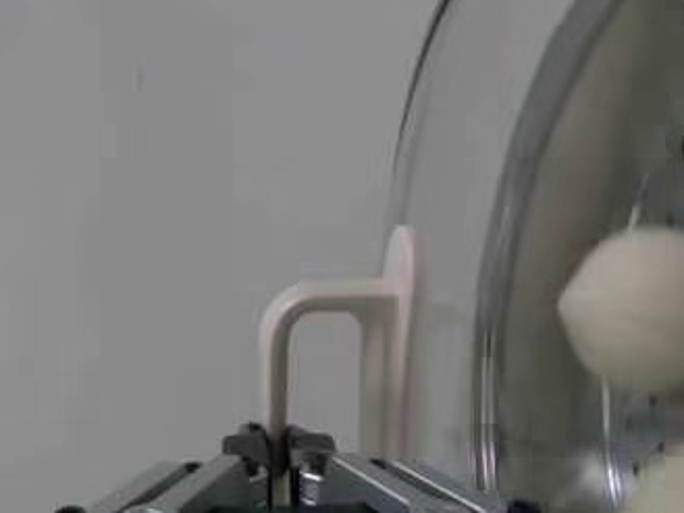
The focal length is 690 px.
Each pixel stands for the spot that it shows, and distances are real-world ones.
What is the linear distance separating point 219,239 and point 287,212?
0.058m

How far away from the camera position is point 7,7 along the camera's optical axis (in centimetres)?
51.0

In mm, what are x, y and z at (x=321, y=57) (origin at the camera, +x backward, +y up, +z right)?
(-544, 156, -18)

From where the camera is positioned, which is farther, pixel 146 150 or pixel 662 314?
pixel 146 150

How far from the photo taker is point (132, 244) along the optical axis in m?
0.528

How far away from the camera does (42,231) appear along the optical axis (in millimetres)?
518

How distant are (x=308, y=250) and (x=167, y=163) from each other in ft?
0.432

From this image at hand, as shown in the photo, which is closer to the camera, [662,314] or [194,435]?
[662,314]

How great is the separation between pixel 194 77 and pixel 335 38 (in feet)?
0.377

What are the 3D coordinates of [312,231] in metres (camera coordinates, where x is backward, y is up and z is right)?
(-0.547, 0.020, -0.025)

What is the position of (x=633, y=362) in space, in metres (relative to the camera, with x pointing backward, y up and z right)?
(-0.325, -0.048, 0.128)

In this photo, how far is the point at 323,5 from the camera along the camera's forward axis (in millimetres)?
544

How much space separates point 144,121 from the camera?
1.729 feet

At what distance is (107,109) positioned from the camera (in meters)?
0.523

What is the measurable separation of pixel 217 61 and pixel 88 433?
1.035 ft

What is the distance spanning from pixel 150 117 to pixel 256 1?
0.123 m

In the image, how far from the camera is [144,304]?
1.739 feet

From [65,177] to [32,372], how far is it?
0.525 feet

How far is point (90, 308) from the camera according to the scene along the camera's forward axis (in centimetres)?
52.5

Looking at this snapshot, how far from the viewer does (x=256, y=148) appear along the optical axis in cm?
53.9
